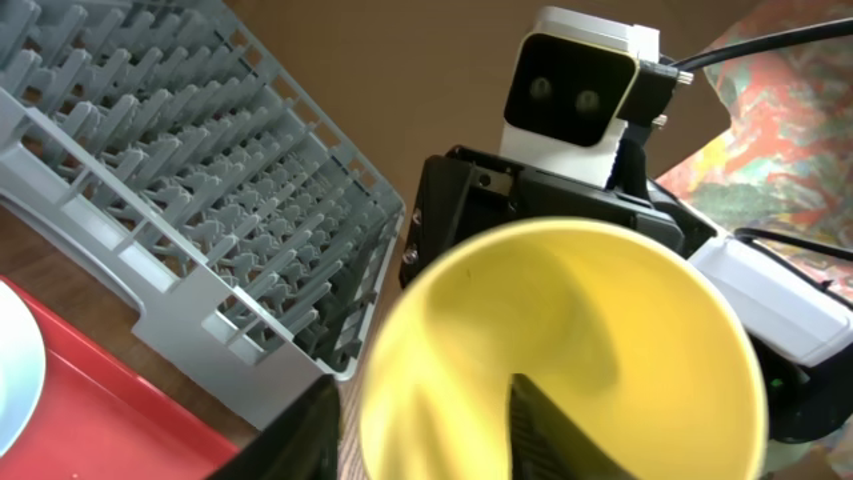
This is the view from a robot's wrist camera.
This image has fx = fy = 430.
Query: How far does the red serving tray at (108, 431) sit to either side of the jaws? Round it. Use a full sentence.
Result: The lateral move that lines the hand up with the red serving tray at (108, 431) is 9 inches left.
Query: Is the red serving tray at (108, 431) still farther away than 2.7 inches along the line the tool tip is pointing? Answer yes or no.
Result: yes
